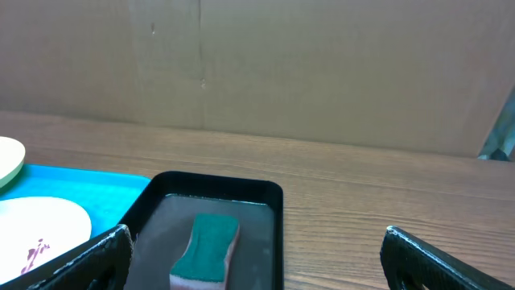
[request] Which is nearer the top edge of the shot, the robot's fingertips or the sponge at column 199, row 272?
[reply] the robot's fingertips
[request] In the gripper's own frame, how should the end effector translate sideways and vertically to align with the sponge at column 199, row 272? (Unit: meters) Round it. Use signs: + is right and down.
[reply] -0.05, 0.15
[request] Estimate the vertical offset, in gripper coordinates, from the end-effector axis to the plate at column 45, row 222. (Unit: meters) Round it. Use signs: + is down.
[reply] 0.15
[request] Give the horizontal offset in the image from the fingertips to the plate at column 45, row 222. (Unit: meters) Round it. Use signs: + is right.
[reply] -0.26
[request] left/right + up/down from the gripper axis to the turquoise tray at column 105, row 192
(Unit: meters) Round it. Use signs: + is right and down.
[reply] -0.23, 0.16
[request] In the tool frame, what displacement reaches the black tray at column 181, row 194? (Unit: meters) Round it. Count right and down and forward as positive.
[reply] -0.11, 0.17, 0.26
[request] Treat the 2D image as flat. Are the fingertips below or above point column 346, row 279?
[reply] above
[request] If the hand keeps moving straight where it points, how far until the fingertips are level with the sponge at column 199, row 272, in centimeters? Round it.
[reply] 10
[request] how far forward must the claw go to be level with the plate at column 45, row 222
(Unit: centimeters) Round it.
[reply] 18
